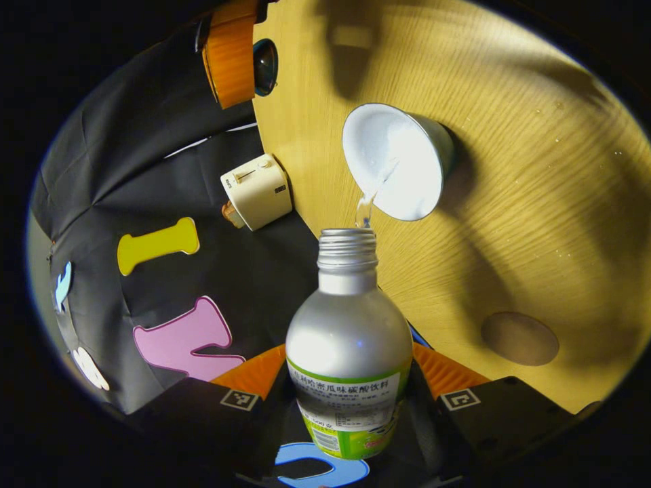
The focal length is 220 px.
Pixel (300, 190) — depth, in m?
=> 0.532
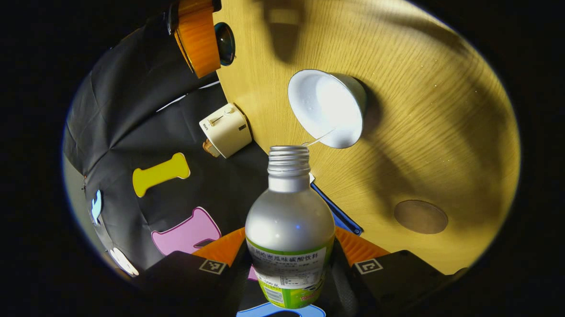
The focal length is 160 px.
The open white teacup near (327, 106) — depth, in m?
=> 0.131
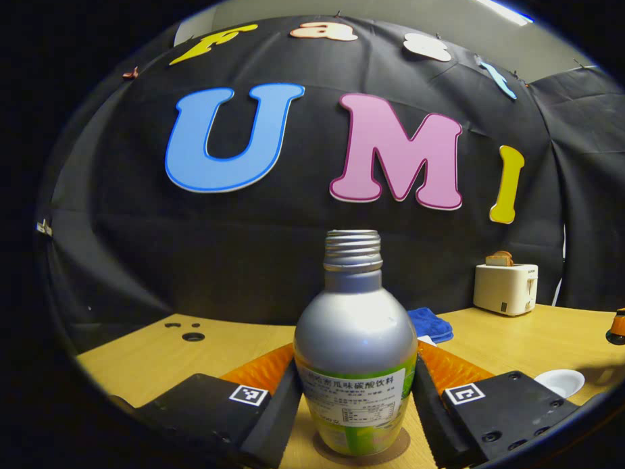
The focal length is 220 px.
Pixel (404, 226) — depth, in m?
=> 0.473
